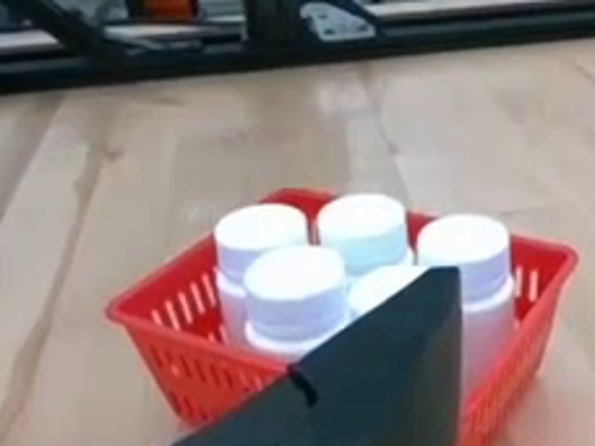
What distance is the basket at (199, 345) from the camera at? Roughly 317 millimetres from the viewpoint.
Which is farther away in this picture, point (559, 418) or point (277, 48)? Point (277, 48).
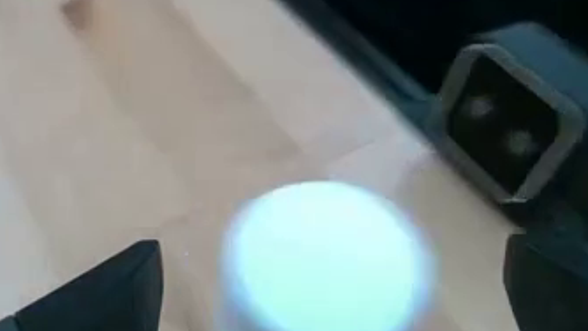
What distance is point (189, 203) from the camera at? Roughly 191 millimetres from the viewpoint.
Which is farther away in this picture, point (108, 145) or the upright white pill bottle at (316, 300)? Point (108, 145).
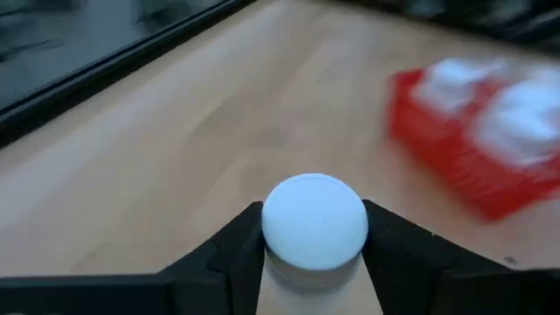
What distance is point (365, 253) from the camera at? Roughly 95 millimetres from the viewpoint.
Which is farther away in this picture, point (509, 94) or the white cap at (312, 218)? Point (509, 94).
